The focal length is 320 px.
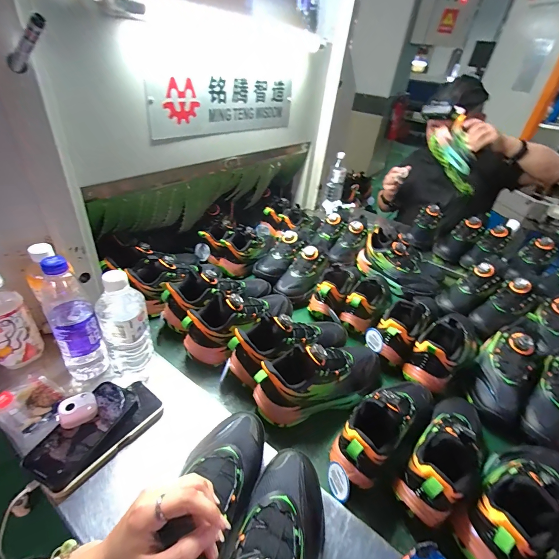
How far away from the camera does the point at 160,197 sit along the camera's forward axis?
714mm

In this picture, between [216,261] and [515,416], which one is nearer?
[515,416]

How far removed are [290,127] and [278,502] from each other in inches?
36.90

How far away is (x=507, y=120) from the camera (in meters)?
1.435

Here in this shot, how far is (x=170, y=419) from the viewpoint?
83.7 centimetres

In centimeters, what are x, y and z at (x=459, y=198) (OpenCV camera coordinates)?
(67.6, -30.3, 118.6)

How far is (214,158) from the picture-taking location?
0.781 metres

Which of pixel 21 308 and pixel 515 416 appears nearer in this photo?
pixel 21 308

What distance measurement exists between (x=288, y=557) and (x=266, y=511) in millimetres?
47

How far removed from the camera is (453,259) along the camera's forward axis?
0.999 metres

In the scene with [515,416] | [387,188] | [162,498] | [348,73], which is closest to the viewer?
[162,498]

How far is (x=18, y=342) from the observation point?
517 millimetres

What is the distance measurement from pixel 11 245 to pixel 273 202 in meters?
0.719

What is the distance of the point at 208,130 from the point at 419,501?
2.589 feet

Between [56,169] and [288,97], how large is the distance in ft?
2.074

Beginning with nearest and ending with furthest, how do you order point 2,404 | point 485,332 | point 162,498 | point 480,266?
point 162,498 → point 2,404 → point 485,332 → point 480,266

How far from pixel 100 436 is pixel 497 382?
0.687 m

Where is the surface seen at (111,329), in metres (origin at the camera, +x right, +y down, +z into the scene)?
(-0.250, 0.075, 0.471)

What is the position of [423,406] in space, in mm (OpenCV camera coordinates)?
(254, 224, 558)

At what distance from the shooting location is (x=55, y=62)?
478mm

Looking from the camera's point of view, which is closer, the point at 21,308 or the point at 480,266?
the point at 21,308

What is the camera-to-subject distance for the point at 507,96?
4.763ft

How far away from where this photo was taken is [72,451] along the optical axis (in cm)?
43.0
